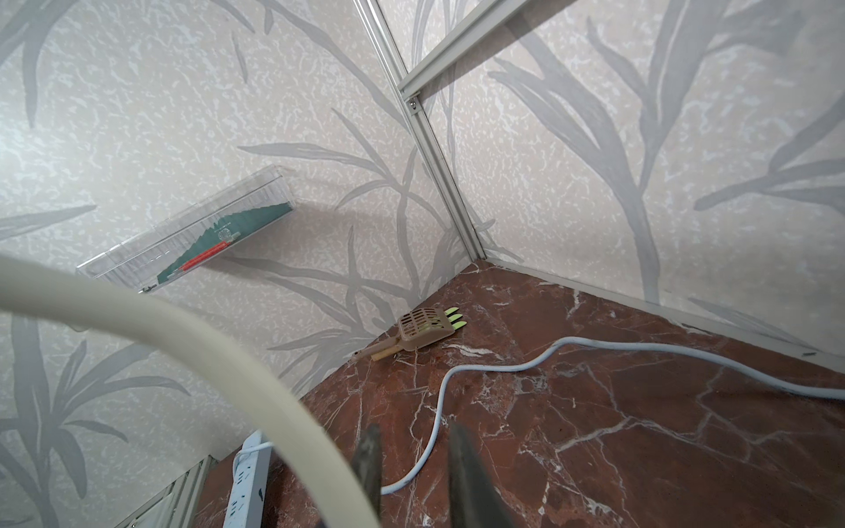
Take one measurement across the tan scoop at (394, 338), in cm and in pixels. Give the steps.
Real span: about 19.4 cm
Opposite edges: (352, 356), (447, 316)
Apparent span = sqrt((447 - 352)^2 + (356 - 316)^2) = 103 px
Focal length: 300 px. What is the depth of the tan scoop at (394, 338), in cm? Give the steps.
Depth = focal length * real span / apparent span = 300 * 19.4 / 103 = 56.5 cm
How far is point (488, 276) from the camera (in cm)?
64.2
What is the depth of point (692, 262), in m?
0.346
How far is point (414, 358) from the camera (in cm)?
54.5
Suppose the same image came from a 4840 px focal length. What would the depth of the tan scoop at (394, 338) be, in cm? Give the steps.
Depth = focal length * real span / apparent span = 4840 * 19.4 / 103 = 911.6 cm
